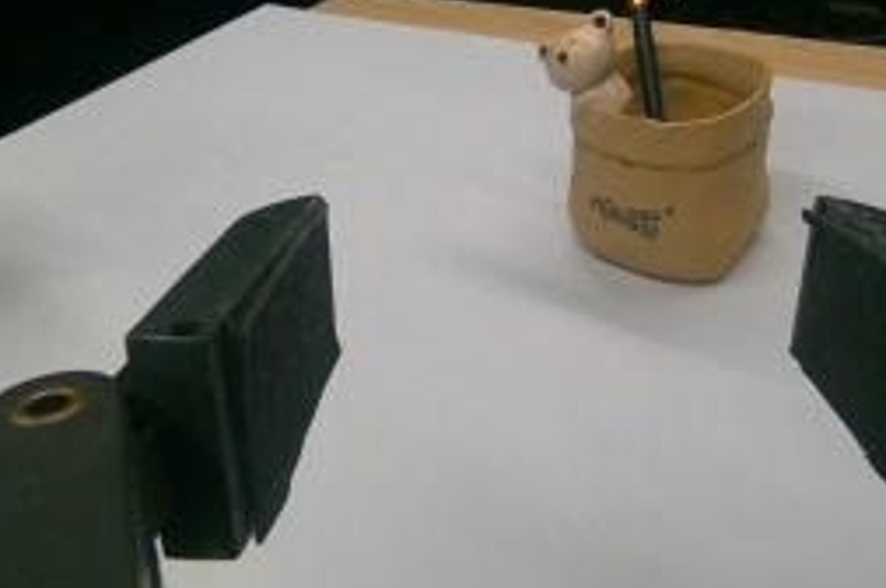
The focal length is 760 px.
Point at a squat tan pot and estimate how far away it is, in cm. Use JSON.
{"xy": [670, 169], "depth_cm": 28.1}
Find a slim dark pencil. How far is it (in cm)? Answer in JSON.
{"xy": [639, 8], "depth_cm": 31.9}
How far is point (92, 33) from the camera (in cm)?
96.2
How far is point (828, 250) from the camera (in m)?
0.095
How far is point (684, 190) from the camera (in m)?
0.285
